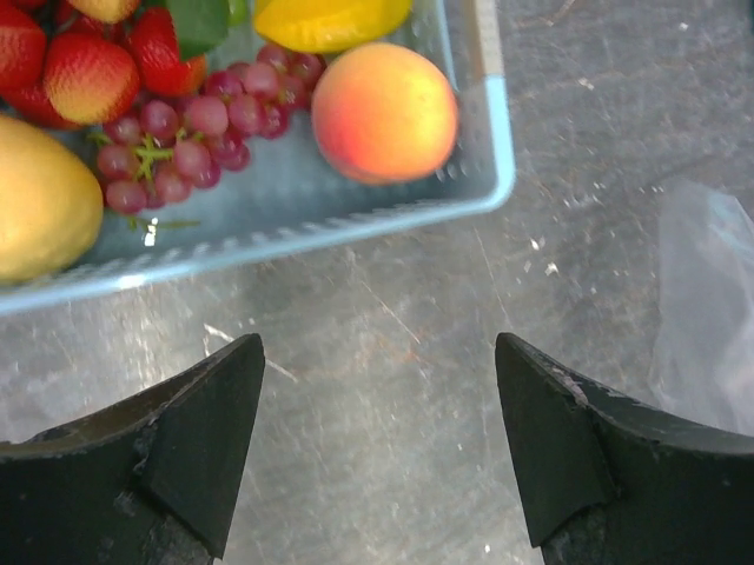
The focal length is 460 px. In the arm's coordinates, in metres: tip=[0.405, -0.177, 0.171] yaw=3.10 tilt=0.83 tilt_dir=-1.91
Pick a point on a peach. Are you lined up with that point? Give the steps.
Peach: pixel (383, 102)
Where the gripper would land if it went straight down: (303, 288)
Gap right in the image ≈ 0.028 m
Gap up in the image ≈ 0.097 m
Image right, in the arm's axes = (cos(yaw), sin(yaw)) = (cos(3.10), sin(3.10)) = (-0.999, 0.042)
Image up, in the arm's axes = (-sin(yaw), cos(yaw)) = (-0.042, -0.999)
Move = gap right · image right + gap up · image up = 0.028 · (-0.999, 0.042) + 0.097 · (-0.042, -0.999) = (-0.032, -0.096) m
New position = tip + move = (0.405, -0.177) + (-0.032, -0.096) = (0.373, -0.273) m
Length of the move = √((-0.032)² + (-0.096)²) = 0.101 m
Lined up (within 0.02 m)? 0.101 ≥ 0.02, so no
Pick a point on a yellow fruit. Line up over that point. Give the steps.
Yellow fruit: pixel (308, 26)
Where the gripper would land if it went straight down: (303, 288)
Gap right in the image ≈ -0.003 m
Gap up in the image ≈ 0.143 m
Image right, in the arm's axes = (cos(yaw), sin(yaw)) = (cos(3.10), sin(3.10)) = (-0.999, 0.042)
Image up, in the arm's axes = (-sin(yaw), cos(yaw)) = (-0.042, -0.999)
Move = gap right · image right + gap up · image up = -0.003 · (-0.999, 0.042) + 0.143 · (-0.042, -0.999) = (-0.003, -0.143) m
New position = tip + move = (0.405, -0.177) + (-0.003, -0.143) = (0.402, -0.320) m
Length of the move = √((-0.003)² + (-0.143)²) = 0.143 m
Lined up before the move (within 0.02 m)? 0.143 ≥ 0.02, so no
